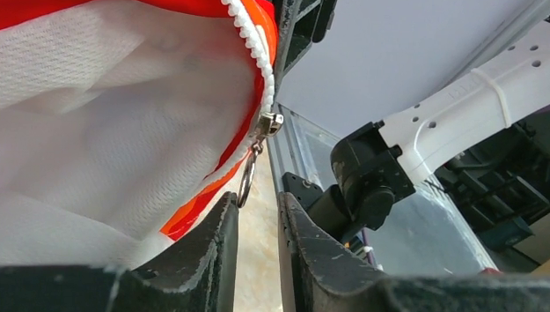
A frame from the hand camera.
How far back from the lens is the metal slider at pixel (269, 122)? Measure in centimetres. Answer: I'd estimate 13.4 centimetres.
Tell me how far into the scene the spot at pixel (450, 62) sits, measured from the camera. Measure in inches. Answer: 28.4 inches or so.
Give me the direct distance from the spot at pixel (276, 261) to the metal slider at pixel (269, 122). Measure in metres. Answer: Roughly 0.305 metres in a straight line.
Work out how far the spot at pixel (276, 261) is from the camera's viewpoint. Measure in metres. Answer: About 0.412 metres from the camera.
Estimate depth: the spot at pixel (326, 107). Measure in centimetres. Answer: Roughly 75.0 centimetres.
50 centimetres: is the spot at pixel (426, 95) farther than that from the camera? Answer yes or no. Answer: yes
